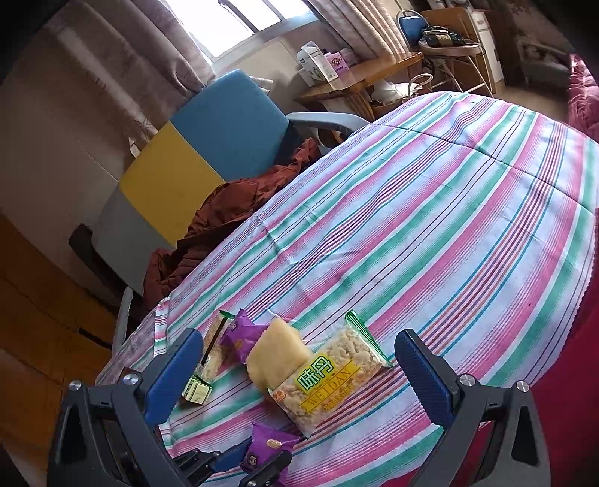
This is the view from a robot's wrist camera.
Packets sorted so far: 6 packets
Checking: how far is the spot at pixel (465, 186) from the spot at pixel (327, 290), in cm? Use a full sentence.
Answer: Between the spot at pixel (465, 186) and the spot at pixel (327, 290), the distance is 22.2cm.
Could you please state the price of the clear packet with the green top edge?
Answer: The price of that packet cannot be determined from the photo.
If I'm looking through this camera, how far away is the spot at pixel (465, 186), in cm? Tell me briefly.
Answer: The spot at pixel (465, 186) is at a depth of 22.2cm.
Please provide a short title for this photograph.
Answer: Snacks on a Striped Cloth
Can you estimate how far the wooden side table at (359, 82) is from the rust-red jacket at (240, 210), in cm? Use a full sentence.
Answer: Taking depth into account, the rust-red jacket at (240, 210) and the wooden side table at (359, 82) are 65.1cm apart.
The spot at pixel (294, 259) and the wooden side table at (359, 82): which is further from the camera? Use a full sentence.
Answer: Comparing how far the spot at pixel (294, 259) and the wooden side table at (359, 82) are from the camera, the farther is the wooden side table at (359, 82).
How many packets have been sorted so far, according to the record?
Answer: According to the record, 6 packets have been sorted so far.
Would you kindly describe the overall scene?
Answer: Several packaged snacks lie on a surface covered with a pink, green and white striped cloth, with dark gripper jaws in the foreground. A chair with a blue and yellow back stands beside it, with reddish-brown fabric draped over it. A curtained window and a wooden table are visible in the background.
